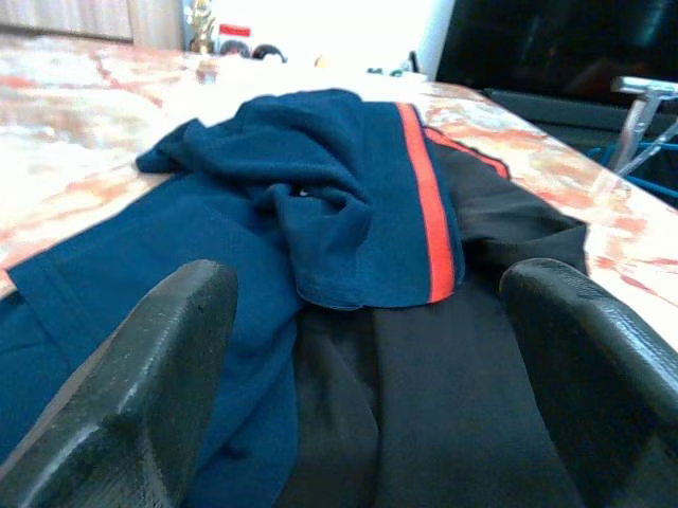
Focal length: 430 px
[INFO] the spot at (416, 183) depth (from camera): 10in
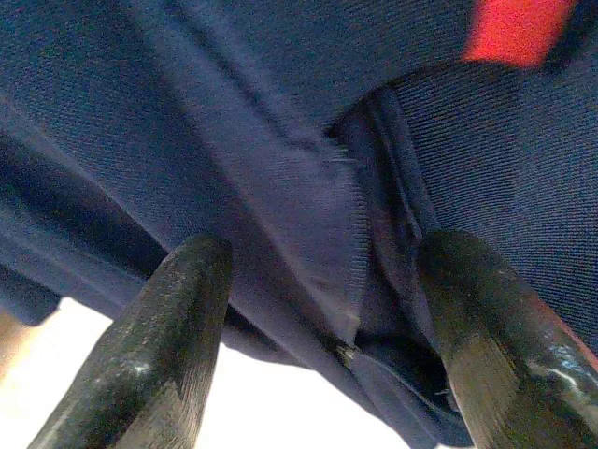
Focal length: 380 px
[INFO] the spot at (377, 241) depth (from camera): 4in
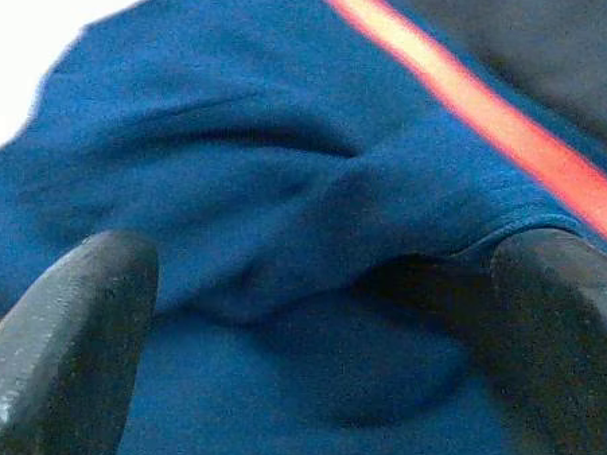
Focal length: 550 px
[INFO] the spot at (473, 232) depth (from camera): 4in
